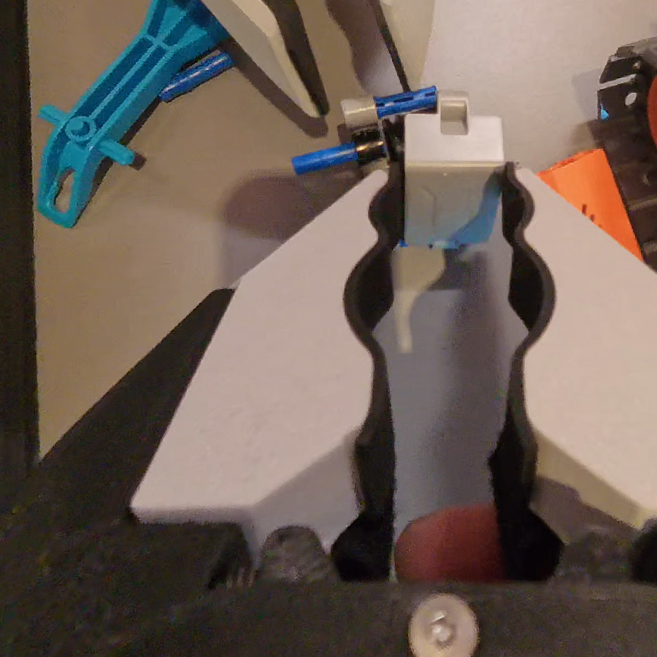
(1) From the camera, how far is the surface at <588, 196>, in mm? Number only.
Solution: 152
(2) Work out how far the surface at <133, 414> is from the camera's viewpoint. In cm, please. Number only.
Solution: 8.2
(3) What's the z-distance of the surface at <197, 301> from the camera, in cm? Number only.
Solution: 17.9
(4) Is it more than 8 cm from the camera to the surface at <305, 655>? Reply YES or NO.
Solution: NO
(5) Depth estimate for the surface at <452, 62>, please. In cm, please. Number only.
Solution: 17.2
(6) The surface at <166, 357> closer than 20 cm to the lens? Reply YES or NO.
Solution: YES
